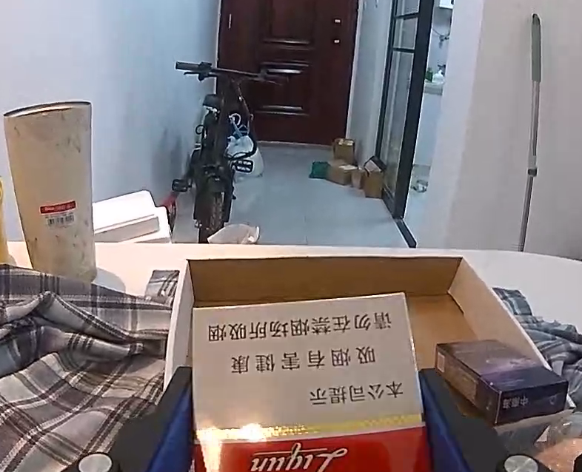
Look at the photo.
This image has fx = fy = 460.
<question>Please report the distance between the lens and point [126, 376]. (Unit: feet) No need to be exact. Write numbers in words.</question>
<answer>one foot</answer>
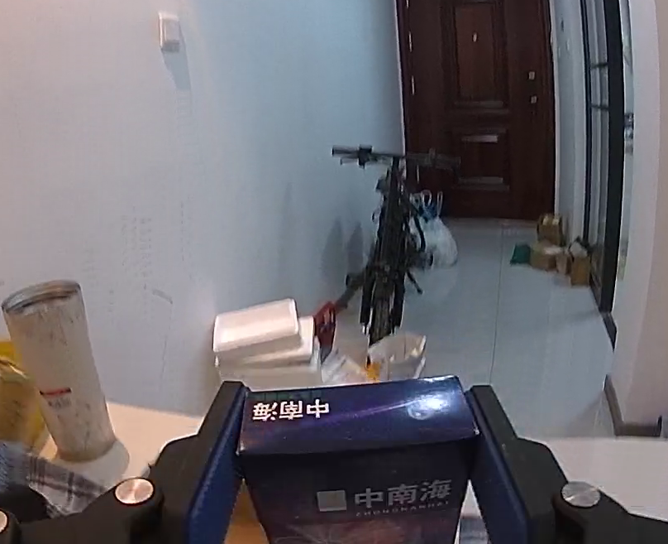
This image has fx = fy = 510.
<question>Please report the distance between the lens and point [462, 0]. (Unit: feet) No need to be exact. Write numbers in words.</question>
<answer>eleven feet</answer>
